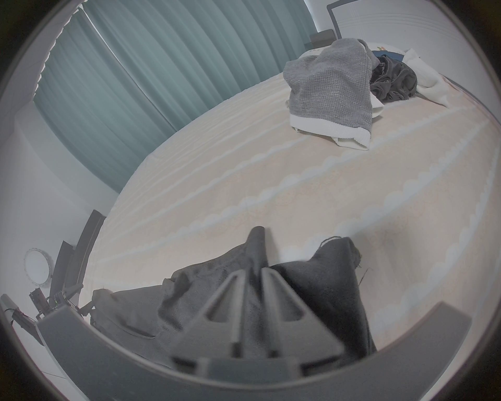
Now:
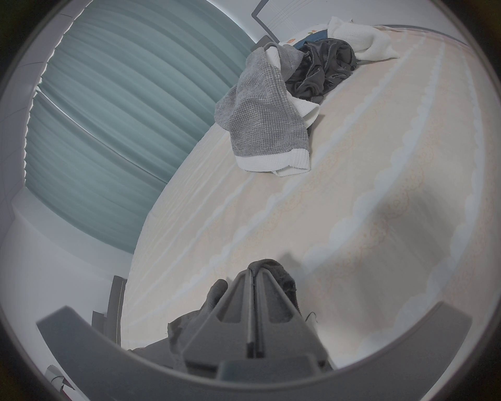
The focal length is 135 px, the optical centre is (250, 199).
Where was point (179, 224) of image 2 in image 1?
[195, 164]
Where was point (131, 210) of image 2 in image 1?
[131, 148]
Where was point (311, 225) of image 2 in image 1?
[369, 188]
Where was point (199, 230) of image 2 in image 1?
[227, 172]
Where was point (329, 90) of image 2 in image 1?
[387, 101]
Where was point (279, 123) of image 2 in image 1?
[353, 102]
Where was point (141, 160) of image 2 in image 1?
[159, 100]
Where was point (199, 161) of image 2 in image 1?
[228, 115]
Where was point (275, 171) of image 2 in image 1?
[336, 139]
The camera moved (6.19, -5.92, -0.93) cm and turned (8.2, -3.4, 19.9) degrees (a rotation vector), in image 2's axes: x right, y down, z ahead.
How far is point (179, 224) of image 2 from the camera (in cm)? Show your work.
Same point in image 1: (195, 164)
Lens distortion: too large to triangulate
Estimated depth ≈ 34.1 cm
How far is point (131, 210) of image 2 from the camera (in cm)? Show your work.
Same point in image 1: (131, 148)
Lens distortion: too large to triangulate
Estimated depth ≈ 136.4 cm
